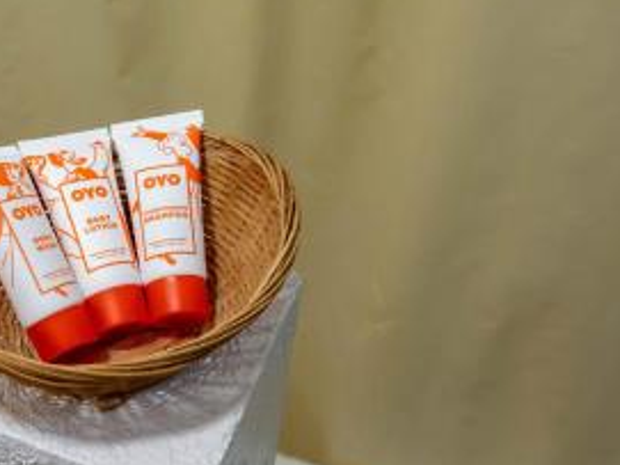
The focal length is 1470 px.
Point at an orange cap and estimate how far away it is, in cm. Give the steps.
Pixel: (62, 333)
Edges: (30, 342), (92, 324)
Size in the image = sqrt((92 - 30)^2 + (342 - 324)^2) = 65 px
True size ≈ 3.4 cm
Depth = focal length * true size / size in the image = 1470 * 3.4 / 65 = 76.9 cm
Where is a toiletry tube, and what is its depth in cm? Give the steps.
Pixel: (168, 214)
Edges: (156, 117), (181, 326)
Size in the image = sqrt((181 - 156)^2 + (326 - 117)^2) = 210 px
True size ≈ 11.4 cm
Depth = focal length * true size / size in the image = 1470 * 11.4 / 210 = 79.8 cm
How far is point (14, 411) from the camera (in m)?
0.759
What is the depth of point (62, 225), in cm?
79.2
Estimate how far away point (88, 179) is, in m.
0.805
